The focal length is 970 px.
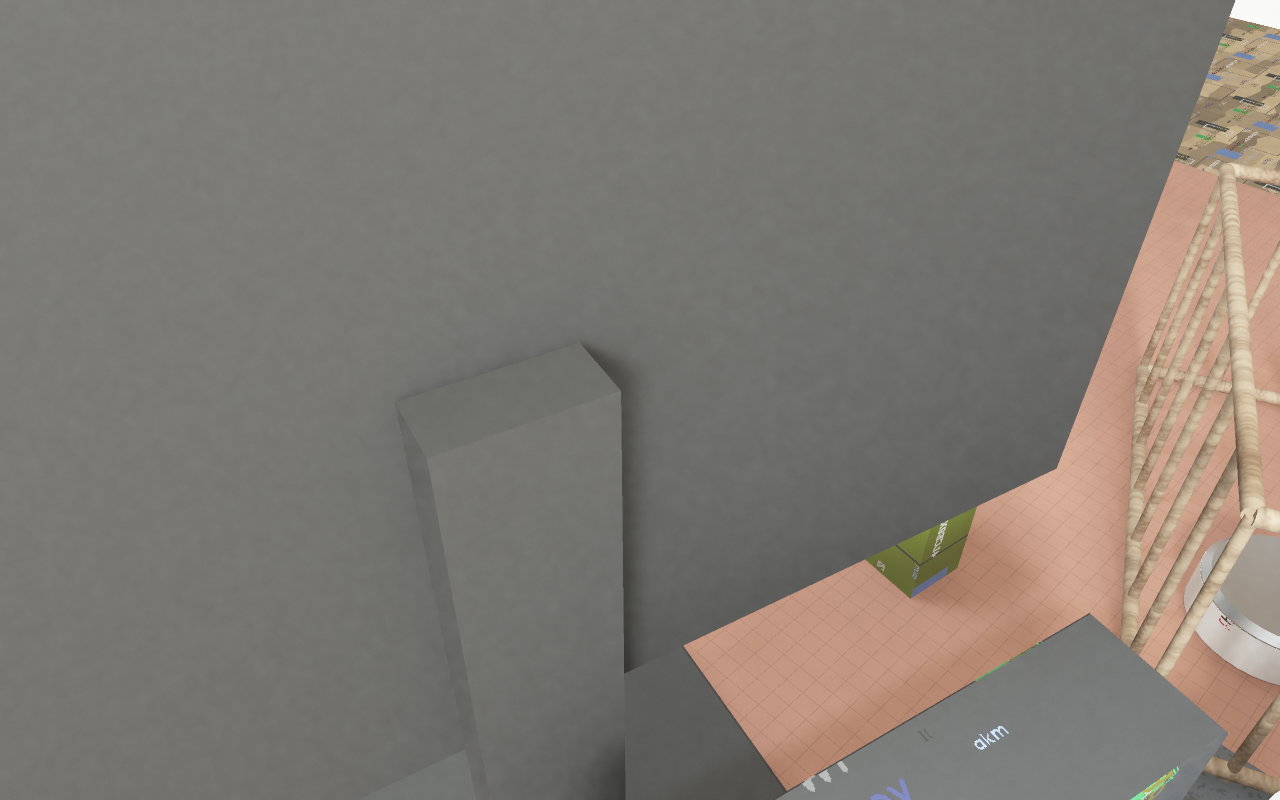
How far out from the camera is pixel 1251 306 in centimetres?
65.9

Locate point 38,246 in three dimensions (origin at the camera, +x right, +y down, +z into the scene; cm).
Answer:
(-12.0, -3.1, 19.5)

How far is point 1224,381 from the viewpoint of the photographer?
0.70 meters

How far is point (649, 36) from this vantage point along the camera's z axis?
0.777ft

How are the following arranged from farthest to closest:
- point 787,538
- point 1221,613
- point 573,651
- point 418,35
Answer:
point 1221,613, point 787,538, point 573,651, point 418,35

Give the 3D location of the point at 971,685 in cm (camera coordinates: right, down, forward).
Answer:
(11.3, 9.8, 33.3)

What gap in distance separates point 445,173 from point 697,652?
366 millimetres

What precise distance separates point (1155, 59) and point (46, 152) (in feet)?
1.11

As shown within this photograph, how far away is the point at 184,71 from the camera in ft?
0.62

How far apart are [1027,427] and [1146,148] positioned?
0.14m

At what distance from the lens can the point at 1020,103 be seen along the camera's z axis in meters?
0.32

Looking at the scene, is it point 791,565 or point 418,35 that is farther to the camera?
point 791,565

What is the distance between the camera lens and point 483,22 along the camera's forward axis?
0.21m

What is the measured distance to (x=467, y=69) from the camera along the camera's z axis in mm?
219

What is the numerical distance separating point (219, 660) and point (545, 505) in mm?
106

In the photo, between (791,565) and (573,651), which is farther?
(791,565)

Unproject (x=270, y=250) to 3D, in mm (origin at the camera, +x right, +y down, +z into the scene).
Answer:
(-83, -34, 220)

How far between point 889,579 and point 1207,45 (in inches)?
12.79

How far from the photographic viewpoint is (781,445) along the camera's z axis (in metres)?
0.36

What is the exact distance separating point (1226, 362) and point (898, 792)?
32.3 cm

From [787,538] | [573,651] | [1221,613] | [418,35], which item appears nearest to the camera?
[418,35]

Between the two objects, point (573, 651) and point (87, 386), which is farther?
point (573, 651)

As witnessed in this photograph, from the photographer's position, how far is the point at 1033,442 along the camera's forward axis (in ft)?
1.52
